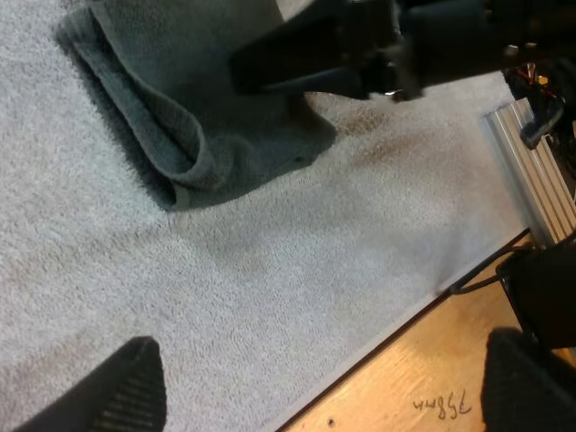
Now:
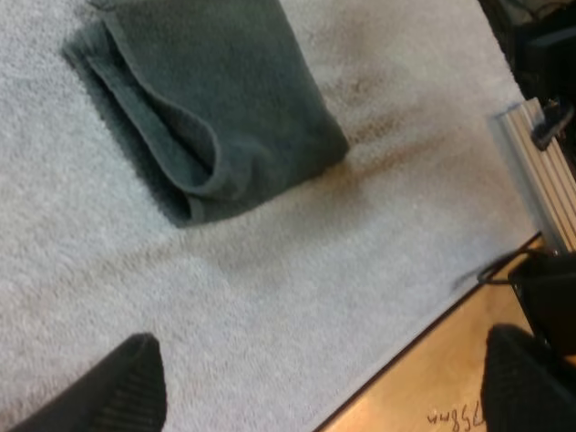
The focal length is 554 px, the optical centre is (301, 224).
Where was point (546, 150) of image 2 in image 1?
[535, 149]
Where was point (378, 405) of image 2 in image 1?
[365, 388]
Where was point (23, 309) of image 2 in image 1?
[11, 282]
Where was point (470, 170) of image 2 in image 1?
[459, 165]
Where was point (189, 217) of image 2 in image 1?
[174, 202]
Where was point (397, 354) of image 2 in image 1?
[384, 340]
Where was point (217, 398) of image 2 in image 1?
[203, 376]
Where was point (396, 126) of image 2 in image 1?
[386, 120]
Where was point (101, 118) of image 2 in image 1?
[93, 102]
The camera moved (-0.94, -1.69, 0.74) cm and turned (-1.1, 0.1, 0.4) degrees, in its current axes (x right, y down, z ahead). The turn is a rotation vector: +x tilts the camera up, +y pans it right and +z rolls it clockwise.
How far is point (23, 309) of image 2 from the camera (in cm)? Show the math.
In image 1: (11, 282)
Lens distortion: small
Without the rotation = (11, 282) rotated by (1.1, -0.1, -0.4) degrees = (11, 273)
Disparity in y = 273 - 309 = -36 px
Pixels from centre = 273 - 224 = 49 px
Depth = (focal length × move down - pixels from centre × move ahead) / disparity = (554 × (-1.69) - 49 × 0.74) / (-36) = (-936.26 - 36.26) / (-36) = -972.52 / (-36) = 27.0 cm
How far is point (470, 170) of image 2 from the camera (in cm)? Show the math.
In image 1: (459, 165)
Lens distortion: small
Without the rotation = (459, 165) rotated by (1.1, -0.1, -0.4) degrees = (458, 153)
Disparity in y = 153 - 170 = -17 px
Pixels from centre = 153 - 224 = -71 px
Depth = (focal length × move down - pixels from centre × move ahead) / disparity = (554 × (-1.69) - (-71) × 0.74) / (-17) = (-936.26 - (-52.54)) / (-17) = -883.72 / (-17) = 52.0 cm
